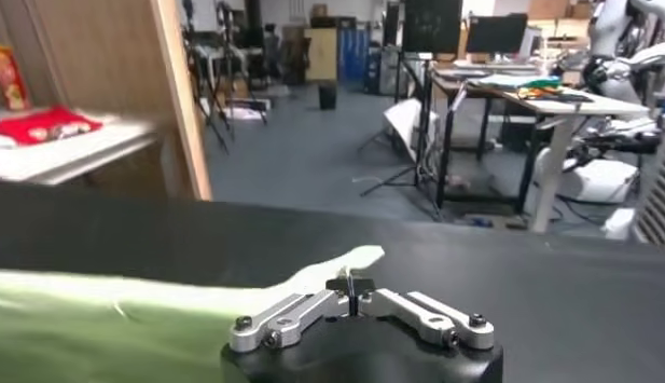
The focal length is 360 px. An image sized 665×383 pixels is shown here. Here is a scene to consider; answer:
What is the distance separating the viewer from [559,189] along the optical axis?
2319 mm

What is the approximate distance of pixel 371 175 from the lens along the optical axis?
9.304ft

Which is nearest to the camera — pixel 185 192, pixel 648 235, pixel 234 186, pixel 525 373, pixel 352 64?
pixel 525 373

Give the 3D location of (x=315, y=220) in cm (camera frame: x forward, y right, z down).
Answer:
(49.8, -2.4, 4.1)

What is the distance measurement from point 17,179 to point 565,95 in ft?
5.423

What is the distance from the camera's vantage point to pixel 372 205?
7.734ft

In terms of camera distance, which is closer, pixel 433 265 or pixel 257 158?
pixel 433 265

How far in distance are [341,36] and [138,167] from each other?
6.682 m

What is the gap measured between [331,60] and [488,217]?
19.470 ft

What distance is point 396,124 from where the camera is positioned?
117.62 inches

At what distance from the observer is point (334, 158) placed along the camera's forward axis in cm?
323.6

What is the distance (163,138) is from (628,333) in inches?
47.31

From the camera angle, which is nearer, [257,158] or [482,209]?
[482,209]

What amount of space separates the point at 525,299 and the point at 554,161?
1.256 metres

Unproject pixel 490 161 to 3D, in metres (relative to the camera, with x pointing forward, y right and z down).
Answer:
(3.103, 1.388, -0.263)

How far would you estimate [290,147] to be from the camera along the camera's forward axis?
3559 mm

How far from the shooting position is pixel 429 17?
6.114ft

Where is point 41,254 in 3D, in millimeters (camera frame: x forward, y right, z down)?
(427, -357, 77)

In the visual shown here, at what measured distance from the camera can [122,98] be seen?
4.568ft

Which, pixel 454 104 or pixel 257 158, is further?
pixel 257 158

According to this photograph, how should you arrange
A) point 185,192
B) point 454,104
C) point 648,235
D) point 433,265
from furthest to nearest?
point 454,104, point 185,192, point 648,235, point 433,265

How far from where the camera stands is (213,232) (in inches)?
18.49

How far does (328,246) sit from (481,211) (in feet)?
6.495
